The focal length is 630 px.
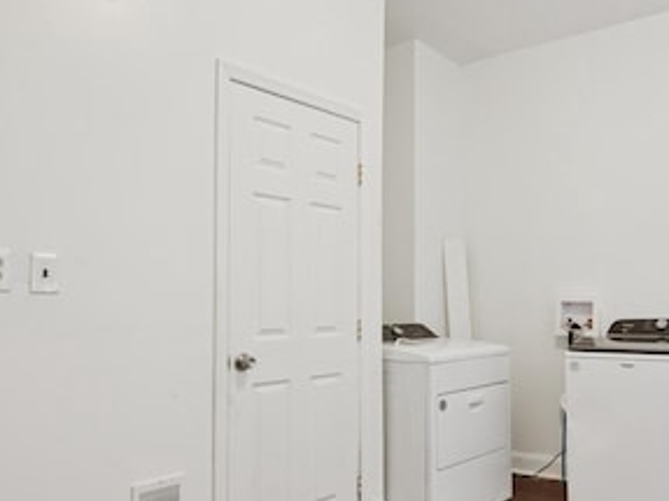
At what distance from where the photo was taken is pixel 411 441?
3023 millimetres

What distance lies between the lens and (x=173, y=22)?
253cm

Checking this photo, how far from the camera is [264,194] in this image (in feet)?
9.03

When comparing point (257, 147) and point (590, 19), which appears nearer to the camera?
point (257, 147)

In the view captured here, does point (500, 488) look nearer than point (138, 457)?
No

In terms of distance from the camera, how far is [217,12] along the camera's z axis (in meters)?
2.67

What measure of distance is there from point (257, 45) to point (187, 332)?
1.19 metres

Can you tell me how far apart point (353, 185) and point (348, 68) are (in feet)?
1.80

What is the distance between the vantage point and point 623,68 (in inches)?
145

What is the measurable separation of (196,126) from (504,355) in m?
1.96

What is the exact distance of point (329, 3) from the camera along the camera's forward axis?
3118 millimetres

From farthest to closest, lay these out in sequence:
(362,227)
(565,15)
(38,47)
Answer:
(565,15), (362,227), (38,47)

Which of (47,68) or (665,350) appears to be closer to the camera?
(47,68)

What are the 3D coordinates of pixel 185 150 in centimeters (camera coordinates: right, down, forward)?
(-49, -34, 251)

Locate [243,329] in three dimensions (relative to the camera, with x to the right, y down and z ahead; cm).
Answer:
(-33, 32, 262)

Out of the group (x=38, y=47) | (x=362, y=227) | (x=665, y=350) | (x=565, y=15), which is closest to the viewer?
(x=38, y=47)

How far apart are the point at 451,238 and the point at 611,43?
159cm

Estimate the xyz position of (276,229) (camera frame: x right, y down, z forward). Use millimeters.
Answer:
(-209, -75, 2780)

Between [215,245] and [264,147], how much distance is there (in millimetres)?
478

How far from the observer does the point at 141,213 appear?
2.38 m

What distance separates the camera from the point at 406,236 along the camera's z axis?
4049 mm

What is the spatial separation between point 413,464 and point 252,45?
1.98 m

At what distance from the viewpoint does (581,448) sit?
9.37 ft
